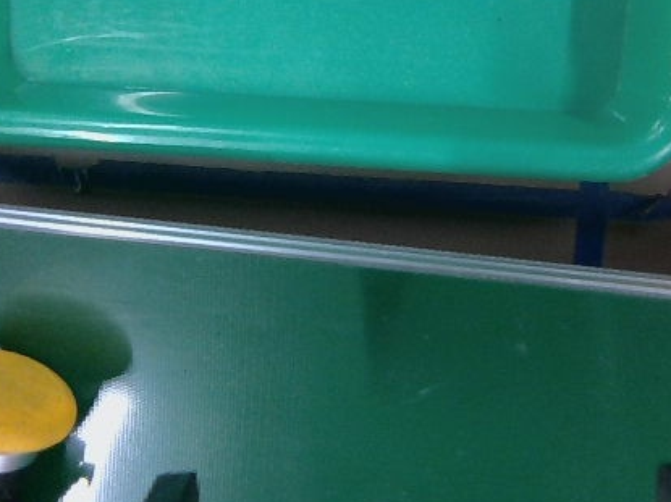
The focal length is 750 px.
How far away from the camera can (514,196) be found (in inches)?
10.14

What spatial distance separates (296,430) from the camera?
20.7 cm

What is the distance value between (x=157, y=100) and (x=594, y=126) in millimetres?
147

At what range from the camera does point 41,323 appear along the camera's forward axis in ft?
0.681

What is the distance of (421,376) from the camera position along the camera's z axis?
20.0 cm

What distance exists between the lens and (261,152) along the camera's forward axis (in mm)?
237

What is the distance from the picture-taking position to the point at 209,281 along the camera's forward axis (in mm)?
201

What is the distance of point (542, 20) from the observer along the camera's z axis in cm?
24.4

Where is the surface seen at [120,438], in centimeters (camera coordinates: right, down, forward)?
(-5.9, 5.1, 21.2)

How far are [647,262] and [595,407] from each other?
82mm

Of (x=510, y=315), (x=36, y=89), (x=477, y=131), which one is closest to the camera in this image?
(x=510, y=315)

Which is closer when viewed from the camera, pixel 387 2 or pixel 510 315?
pixel 510 315

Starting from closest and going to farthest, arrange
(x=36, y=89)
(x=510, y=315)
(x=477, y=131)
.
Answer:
(x=510, y=315) < (x=477, y=131) < (x=36, y=89)

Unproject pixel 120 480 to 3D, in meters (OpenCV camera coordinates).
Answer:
(-0.060, 0.064, 0.215)

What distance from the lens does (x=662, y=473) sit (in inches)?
5.56

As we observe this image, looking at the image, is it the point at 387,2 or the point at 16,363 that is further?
the point at 387,2

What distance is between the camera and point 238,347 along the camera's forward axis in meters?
0.204

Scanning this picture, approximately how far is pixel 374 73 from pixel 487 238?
0.228 feet

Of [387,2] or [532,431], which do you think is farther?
[387,2]

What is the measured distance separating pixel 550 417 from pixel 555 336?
0.072 ft

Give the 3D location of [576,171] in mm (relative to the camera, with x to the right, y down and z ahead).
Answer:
(75, -25, 230)

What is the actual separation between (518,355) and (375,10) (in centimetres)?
12.6

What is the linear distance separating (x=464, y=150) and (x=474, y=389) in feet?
0.248
